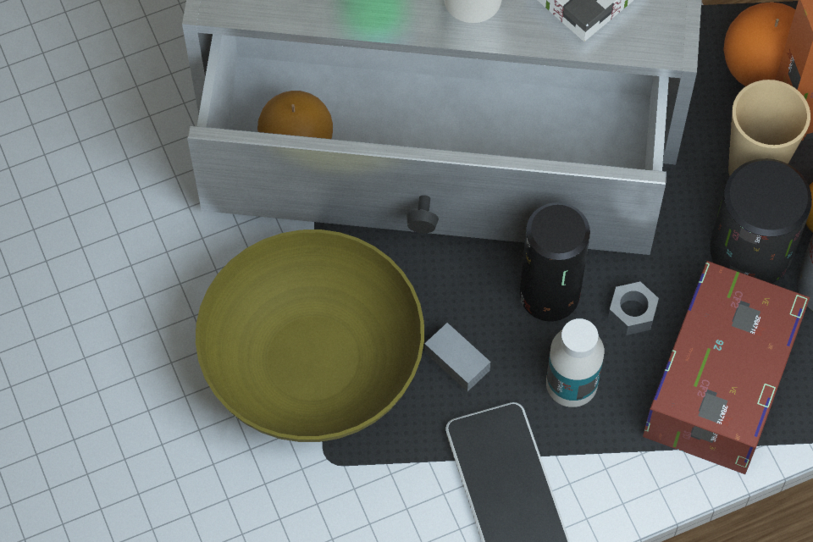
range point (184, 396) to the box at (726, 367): 0.5 meters
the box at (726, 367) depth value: 1.8 meters
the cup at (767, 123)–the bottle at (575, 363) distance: 0.3 meters
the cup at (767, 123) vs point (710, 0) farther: point (710, 0)
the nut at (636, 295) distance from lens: 1.9 meters
